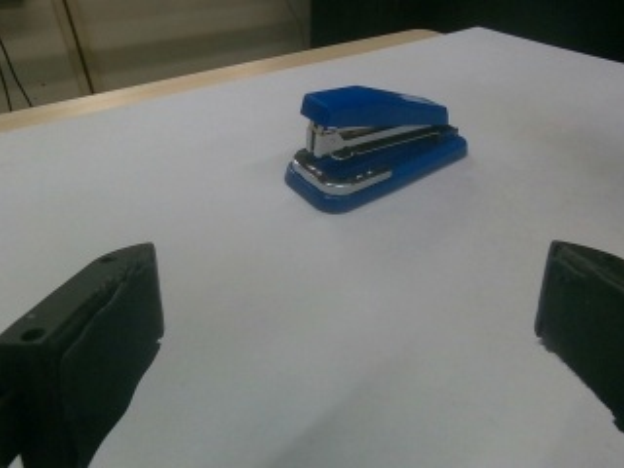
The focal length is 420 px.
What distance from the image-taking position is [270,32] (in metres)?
1.64

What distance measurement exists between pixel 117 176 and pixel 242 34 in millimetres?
1485

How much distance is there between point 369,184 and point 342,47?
40.3cm

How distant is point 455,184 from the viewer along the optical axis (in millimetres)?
283

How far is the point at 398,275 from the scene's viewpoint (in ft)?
0.71

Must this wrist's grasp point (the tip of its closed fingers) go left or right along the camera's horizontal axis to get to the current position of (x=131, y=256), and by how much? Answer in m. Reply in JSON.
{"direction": "left", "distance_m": 0.043}

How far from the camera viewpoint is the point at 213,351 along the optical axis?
177mm

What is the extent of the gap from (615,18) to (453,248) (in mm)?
797

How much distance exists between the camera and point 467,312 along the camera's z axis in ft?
0.65

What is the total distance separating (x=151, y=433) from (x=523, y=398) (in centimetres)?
14.1

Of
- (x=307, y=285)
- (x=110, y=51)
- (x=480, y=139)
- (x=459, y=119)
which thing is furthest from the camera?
(x=110, y=51)

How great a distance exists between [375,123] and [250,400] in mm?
172

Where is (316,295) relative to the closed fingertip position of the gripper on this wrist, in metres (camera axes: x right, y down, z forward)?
(-0.005, 0.022, 0.089)

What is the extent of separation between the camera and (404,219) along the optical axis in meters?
0.25

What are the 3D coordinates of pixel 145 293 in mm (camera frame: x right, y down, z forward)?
(-33, 12, 82)

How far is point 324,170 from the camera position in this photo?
0.849 feet

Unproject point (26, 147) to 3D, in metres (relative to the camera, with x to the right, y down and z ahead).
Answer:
(-0.210, -0.064, 0.306)

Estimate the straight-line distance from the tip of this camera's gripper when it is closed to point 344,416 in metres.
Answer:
0.07

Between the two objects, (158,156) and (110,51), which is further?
(110,51)

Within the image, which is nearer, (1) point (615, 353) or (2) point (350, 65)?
(1) point (615, 353)

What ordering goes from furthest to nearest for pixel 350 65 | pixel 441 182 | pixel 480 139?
pixel 350 65 → pixel 480 139 → pixel 441 182

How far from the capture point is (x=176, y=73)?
58.65 inches

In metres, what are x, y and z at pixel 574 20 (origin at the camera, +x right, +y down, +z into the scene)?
(0.495, -0.403, 0.801)

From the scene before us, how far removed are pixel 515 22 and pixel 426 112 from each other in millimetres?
793

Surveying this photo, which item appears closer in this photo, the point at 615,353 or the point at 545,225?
the point at 615,353

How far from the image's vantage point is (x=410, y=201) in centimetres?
26.5

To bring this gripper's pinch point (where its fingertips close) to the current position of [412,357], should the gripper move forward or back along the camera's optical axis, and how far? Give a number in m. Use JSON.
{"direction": "forward", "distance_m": 0.064}
